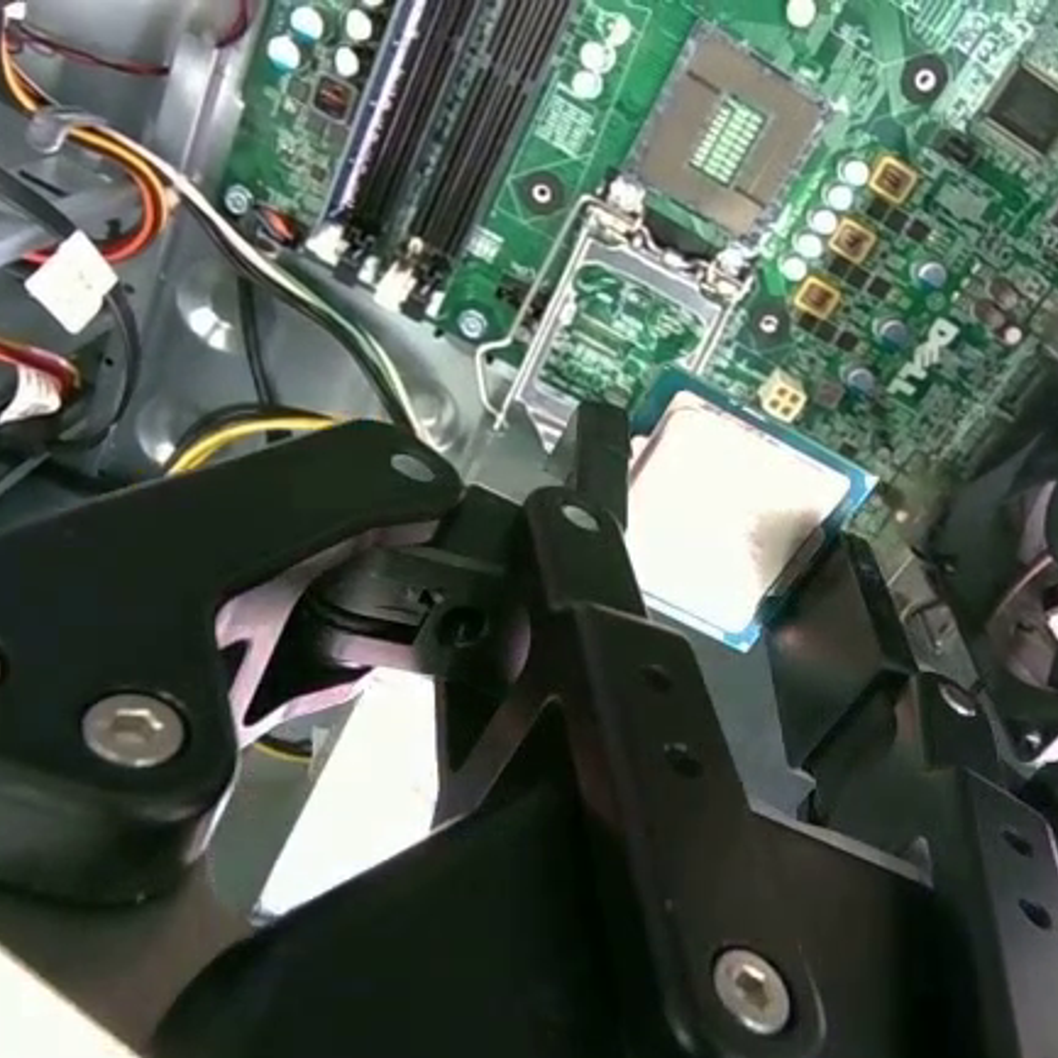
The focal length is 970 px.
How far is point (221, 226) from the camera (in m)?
0.263
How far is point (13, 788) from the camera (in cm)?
5.8
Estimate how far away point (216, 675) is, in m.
0.071
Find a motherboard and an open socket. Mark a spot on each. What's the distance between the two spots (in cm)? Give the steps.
Motherboard: pixel (978, 186), depth ≈ 26.6 cm
Open socket: pixel (731, 111), depth ≈ 25.6 cm
Gap in the image plane ≈ 7.1 cm
Depth gap = 26.6 - 25.6 = 1.0 cm
Straight-line distance = √(gap in the image plane² + depth gap²) = √(7.1² + 1.0²) = 7.2 cm
